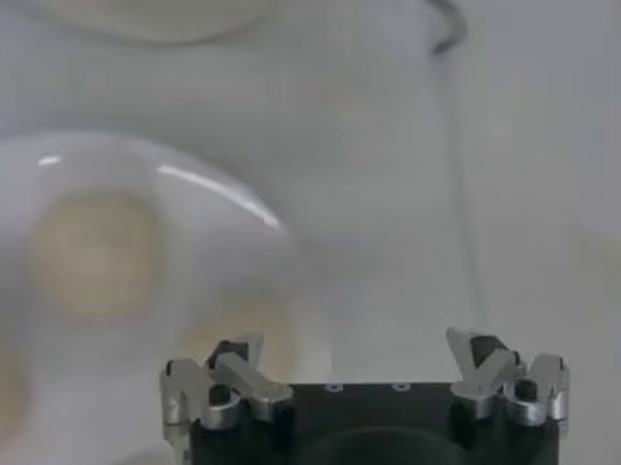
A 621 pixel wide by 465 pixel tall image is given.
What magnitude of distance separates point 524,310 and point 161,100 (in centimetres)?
36.1

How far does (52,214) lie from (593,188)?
39.6 centimetres

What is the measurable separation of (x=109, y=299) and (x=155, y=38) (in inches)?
7.89

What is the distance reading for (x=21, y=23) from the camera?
32.2 cm

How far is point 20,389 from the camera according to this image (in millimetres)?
281

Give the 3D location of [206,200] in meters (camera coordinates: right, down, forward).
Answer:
(-0.076, -0.023, 0.349)

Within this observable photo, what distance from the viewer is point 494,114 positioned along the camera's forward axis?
446 millimetres

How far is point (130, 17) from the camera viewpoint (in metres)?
0.36

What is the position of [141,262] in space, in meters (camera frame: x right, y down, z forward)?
(-0.116, 0.021, 0.326)

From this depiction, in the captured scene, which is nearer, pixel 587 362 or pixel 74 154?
pixel 74 154

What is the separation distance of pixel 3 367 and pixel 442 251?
0.37 meters

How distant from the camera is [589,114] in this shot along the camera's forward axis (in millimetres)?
381

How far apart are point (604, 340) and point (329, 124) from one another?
29.4 cm

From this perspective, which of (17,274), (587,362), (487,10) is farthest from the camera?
(487,10)

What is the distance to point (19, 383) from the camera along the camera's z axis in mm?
281

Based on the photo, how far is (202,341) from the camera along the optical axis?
1.100ft

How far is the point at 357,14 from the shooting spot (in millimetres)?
469

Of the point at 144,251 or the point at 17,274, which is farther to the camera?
the point at 144,251

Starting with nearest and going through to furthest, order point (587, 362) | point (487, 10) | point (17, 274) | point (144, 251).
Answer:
point (17, 274), point (144, 251), point (587, 362), point (487, 10)

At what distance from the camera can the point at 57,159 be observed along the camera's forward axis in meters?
0.30

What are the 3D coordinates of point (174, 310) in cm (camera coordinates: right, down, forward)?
(-9.5, 5.5, 33.1)

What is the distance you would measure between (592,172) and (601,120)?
0.160ft

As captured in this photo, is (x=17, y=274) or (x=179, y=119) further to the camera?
(x=179, y=119)
